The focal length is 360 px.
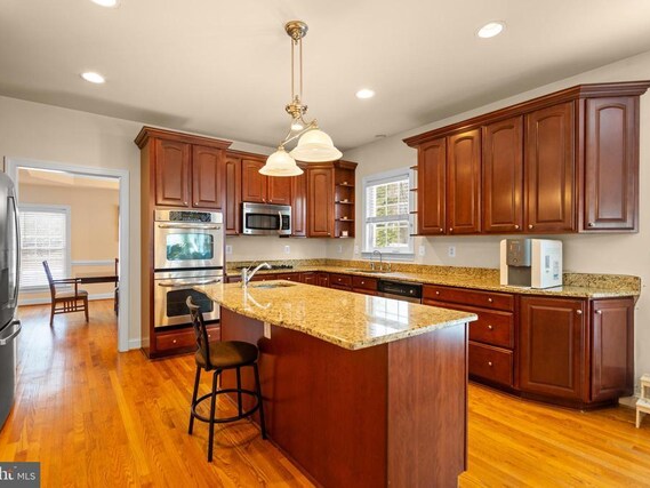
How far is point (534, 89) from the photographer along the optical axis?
3.30m

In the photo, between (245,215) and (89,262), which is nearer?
(245,215)

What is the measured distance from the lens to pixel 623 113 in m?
2.68

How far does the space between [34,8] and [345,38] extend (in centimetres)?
195

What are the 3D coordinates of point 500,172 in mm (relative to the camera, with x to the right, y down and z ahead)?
(1573, -643, 3208)

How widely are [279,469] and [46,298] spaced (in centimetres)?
742

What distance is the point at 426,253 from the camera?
4.29 meters

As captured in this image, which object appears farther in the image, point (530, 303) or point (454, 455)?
point (530, 303)

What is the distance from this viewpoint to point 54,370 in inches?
137

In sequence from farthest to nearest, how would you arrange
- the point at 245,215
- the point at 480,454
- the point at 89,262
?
the point at 89,262 > the point at 245,215 > the point at 480,454

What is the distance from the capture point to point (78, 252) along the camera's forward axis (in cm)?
761

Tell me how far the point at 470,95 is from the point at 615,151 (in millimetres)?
1314

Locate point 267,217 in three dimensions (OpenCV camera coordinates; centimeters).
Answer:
(-78, -36, 488)

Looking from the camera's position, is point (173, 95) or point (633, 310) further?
point (173, 95)

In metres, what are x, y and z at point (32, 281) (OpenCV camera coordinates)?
(-5.77, 0.75, 7.12)

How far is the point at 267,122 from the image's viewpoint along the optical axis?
14.0ft

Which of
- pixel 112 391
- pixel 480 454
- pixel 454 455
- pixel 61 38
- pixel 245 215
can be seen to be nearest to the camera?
pixel 454 455

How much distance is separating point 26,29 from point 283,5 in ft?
5.80

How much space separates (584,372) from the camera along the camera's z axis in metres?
2.57

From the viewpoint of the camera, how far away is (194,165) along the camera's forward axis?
4.04 meters

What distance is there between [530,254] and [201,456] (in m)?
2.74

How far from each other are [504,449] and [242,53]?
10.5 feet

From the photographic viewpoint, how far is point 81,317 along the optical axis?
234 inches
